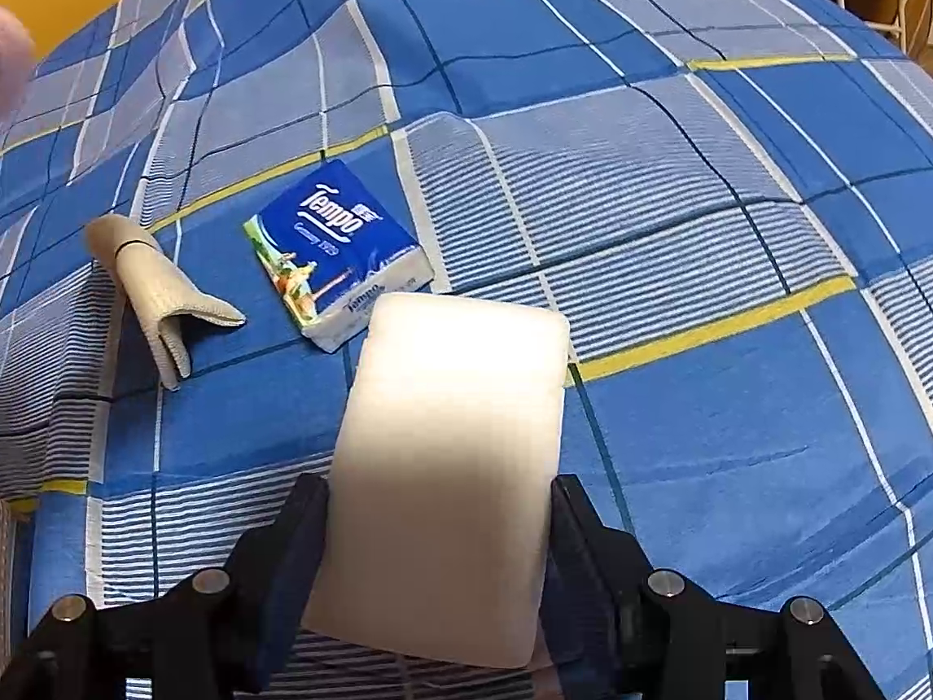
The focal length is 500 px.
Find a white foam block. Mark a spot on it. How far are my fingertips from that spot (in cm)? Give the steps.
Where the fingertips would meet: pixel (440, 490), depth: about 12.9 cm
White foam block: pixel (450, 431), depth: about 12.2 cm
Ahead = object depth - fingertip depth = 12.2 - 12.9 = -0.7 cm
Right of the fingertips: about 0.2 cm
Down from the fingertips: about -1.7 cm
Distance = sqrt(ahead^2 + right^2 + down^2) = sqrt((-0.7)^2 + 0.2^2 + (-1.7)^2) = 1.8 cm
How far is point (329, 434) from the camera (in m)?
0.178
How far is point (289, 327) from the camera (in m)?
0.205
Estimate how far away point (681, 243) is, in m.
0.180
